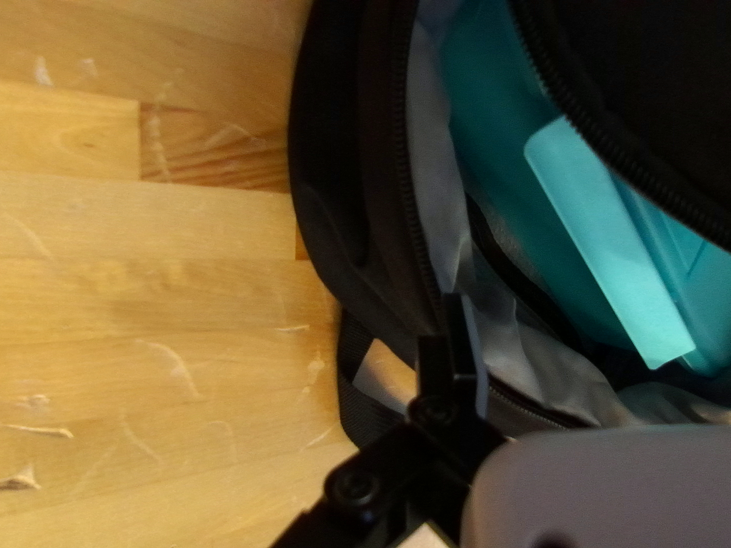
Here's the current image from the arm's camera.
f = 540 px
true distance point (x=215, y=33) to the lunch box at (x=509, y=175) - 4.9 inches
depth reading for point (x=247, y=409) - 8.6 inches
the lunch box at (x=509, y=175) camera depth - 8.5 inches
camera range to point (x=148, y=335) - 7.8 inches
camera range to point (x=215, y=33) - 8.1 inches
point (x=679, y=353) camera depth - 9.2 inches
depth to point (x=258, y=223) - 8.6 inches
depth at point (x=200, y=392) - 8.2 inches
